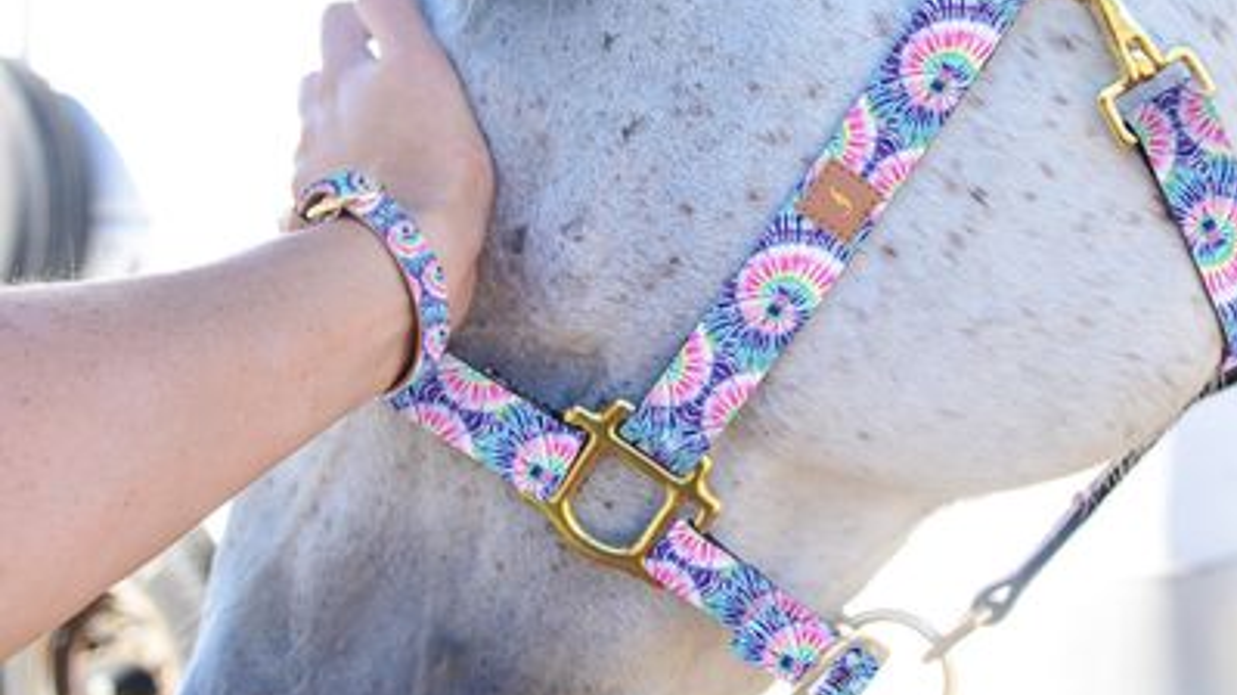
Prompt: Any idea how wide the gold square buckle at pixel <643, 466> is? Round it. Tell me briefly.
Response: Maybe 4 centimetres.

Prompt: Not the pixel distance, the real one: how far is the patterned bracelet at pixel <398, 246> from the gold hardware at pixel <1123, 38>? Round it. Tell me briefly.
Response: 26 centimetres

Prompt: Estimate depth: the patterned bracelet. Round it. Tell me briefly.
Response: I'd estimate 80 centimetres.

